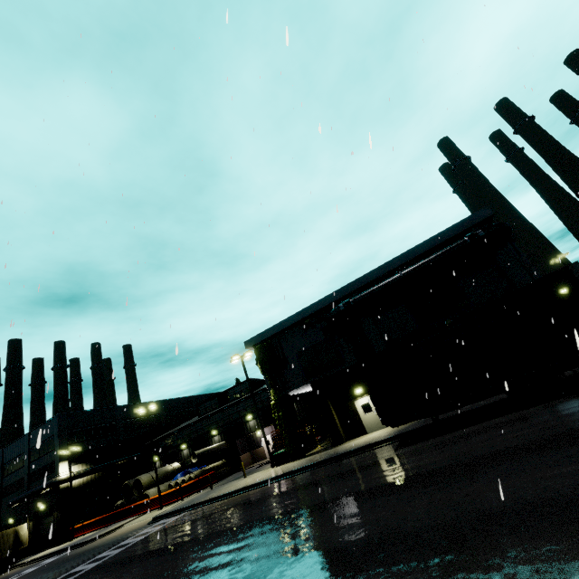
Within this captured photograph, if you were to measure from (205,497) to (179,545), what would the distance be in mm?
11671

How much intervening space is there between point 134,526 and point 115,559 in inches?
520

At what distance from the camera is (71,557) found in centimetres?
2180

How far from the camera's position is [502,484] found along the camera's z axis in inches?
259

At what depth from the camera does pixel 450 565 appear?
464 centimetres

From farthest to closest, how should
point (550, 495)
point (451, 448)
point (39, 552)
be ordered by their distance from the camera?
point (39, 552), point (451, 448), point (550, 495)

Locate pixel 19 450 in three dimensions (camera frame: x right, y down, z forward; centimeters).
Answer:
(-4034, 2413, 4325)

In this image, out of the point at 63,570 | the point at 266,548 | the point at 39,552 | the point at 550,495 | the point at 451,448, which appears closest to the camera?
the point at 550,495

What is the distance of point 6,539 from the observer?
31.3 meters

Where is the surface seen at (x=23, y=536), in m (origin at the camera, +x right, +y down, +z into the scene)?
(-31.81, 29.65, 34.69)

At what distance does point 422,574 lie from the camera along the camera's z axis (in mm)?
4695

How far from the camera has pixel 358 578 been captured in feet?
17.3

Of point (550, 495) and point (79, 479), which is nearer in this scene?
point (550, 495)

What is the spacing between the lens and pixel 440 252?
20094 millimetres

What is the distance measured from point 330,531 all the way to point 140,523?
88.0ft

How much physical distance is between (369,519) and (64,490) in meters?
46.6

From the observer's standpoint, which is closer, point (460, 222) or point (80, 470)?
point (460, 222)

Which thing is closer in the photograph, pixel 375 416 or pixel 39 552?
pixel 375 416

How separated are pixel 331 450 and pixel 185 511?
38.7 feet

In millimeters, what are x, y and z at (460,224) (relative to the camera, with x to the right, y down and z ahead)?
(12038, -4542, 20328)

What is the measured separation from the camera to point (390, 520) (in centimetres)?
703

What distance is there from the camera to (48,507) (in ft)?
124

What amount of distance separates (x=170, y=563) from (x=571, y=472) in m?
12.9
